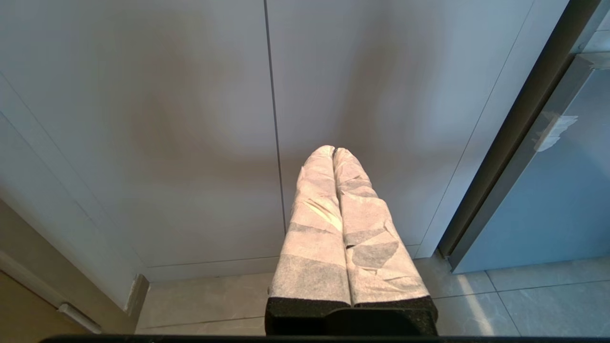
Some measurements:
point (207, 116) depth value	626 mm
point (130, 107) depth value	587 mm
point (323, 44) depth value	549 mm
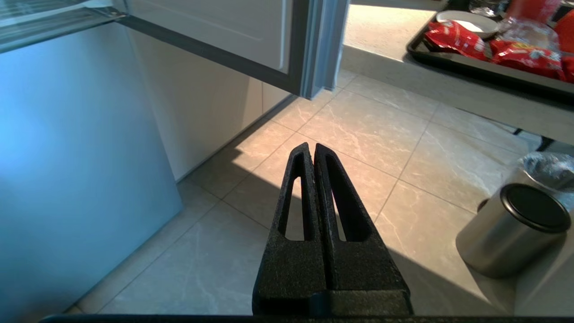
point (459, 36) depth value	397 mm
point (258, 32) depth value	397 mm
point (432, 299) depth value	1056 mm
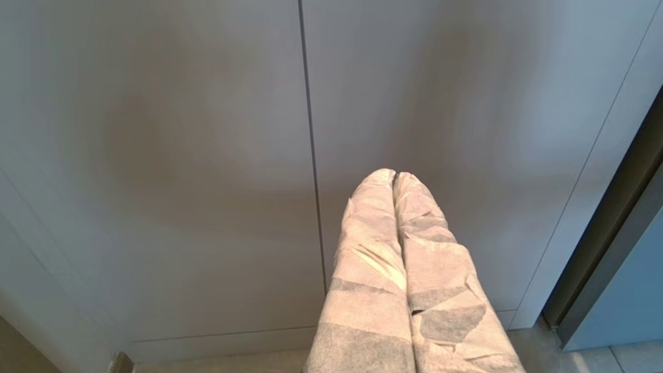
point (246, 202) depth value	744 mm
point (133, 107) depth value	607 mm
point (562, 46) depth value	593 mm
